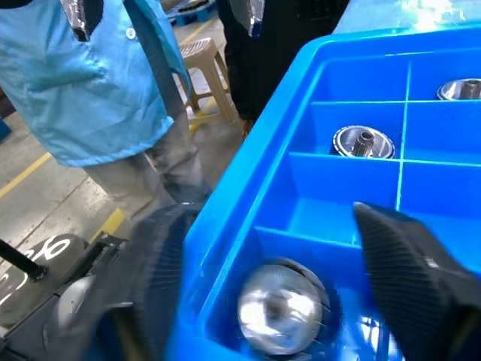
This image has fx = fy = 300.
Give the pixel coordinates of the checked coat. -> I can't answer that: there isn't a checked coat in the photo.
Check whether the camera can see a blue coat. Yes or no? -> yes
